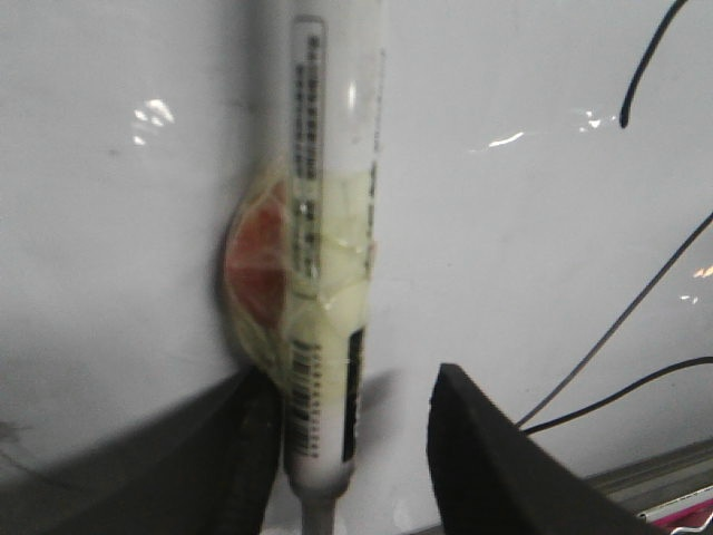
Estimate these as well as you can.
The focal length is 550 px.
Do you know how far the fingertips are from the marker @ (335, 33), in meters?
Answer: Roughly 0.074 meters.
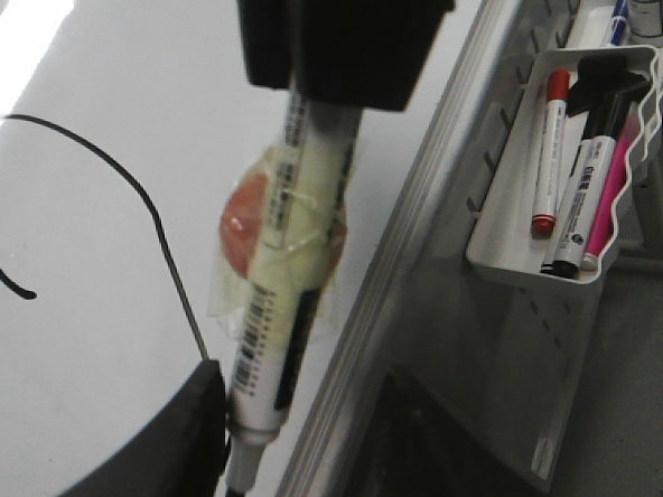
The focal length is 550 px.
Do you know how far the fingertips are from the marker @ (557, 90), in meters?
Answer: Roughly 0.425 meters.
